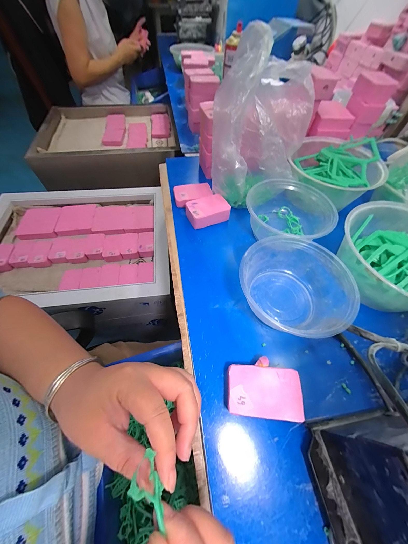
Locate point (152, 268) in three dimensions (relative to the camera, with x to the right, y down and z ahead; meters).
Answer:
(-0.130, -0.009, 0.498)

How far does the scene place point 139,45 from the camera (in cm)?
87.5

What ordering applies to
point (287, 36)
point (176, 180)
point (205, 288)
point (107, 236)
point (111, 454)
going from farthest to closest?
1. point (287, 36)
2. point (107, 236)
3. point (176, 180)
4. point (205, 288)
5. point (111, 454)

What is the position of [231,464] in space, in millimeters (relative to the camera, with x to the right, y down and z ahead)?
(26, 186, 190)

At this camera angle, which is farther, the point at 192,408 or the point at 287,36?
the point at 287,36

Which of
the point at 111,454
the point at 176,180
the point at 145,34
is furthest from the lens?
the point at 145,34

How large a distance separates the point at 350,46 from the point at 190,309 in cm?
94.4

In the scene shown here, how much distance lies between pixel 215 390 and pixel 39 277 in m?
0.550

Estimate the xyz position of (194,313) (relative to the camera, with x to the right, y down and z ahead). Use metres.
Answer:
(-0.014, 0.057, 0.268)

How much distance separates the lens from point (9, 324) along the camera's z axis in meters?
0.232

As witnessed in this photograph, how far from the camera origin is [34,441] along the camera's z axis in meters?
0.168

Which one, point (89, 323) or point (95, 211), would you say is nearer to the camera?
point (89, 323)

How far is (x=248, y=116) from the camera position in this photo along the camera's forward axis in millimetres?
281

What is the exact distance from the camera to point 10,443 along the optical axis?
155 millimetres

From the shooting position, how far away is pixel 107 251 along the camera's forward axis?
52.4 centimetres

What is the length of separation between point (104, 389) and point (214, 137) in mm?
322

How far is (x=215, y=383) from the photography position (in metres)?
0.224

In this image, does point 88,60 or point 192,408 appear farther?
point 88,60

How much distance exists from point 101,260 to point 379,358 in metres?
0.600

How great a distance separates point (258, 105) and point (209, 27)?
105.1cm

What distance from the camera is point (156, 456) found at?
0.423 ft

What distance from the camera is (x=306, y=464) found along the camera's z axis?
0.192 m

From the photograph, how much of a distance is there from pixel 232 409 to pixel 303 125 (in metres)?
0.407
